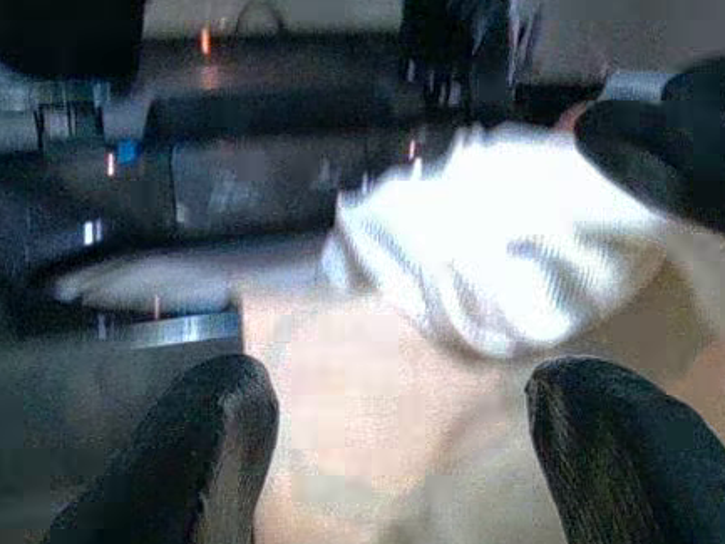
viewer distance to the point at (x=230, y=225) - 24.6 in
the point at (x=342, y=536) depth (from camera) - 9.2 in
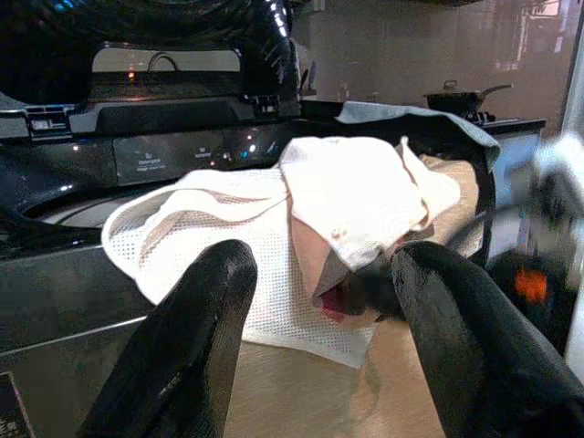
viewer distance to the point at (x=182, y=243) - 8.7 in
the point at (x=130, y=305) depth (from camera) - 8.4 in
